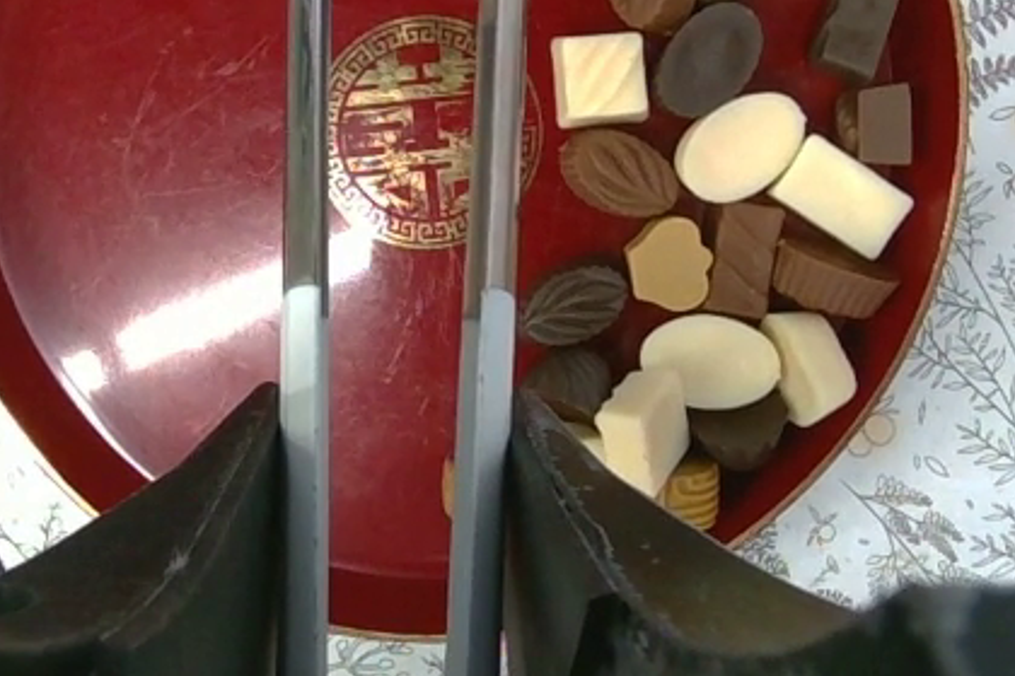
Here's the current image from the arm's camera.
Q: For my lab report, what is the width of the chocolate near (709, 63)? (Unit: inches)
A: Looks like 1.0in.
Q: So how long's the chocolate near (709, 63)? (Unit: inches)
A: Around 1.4in long.
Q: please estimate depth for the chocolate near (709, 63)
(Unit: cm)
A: 29.6cm, roughly.
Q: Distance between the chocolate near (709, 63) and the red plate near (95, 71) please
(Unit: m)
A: Approximately 0.183m.
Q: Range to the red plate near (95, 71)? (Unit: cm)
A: Somewhere near 32.2cm.
